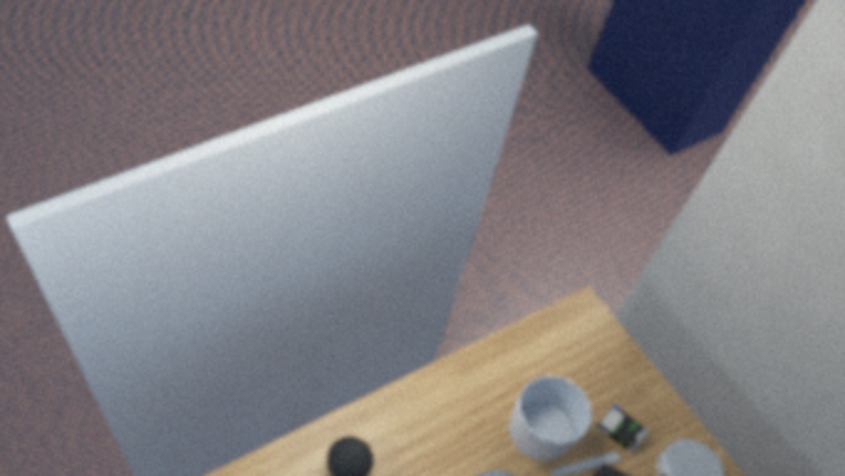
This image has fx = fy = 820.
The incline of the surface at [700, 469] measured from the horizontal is 0 degrees.
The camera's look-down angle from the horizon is 53 degrees.
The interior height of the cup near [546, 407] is 0.075m.
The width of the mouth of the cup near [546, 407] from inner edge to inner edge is 0.097m.
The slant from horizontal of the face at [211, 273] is 90 degrees.
